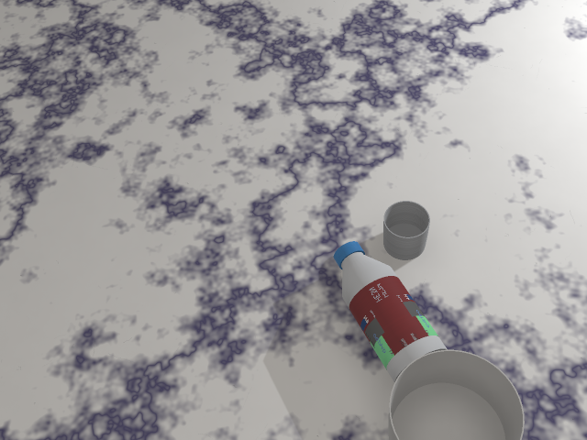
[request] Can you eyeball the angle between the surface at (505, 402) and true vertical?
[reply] 2 deg.
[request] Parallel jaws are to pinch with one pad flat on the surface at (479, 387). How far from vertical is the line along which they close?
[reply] 87 deg.
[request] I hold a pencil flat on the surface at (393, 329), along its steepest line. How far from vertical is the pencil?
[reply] 67 deg.
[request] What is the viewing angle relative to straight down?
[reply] 36 deg.
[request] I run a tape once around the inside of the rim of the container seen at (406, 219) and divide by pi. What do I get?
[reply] 4.5 cm.
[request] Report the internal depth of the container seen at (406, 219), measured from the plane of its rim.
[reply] 3.9 cm.
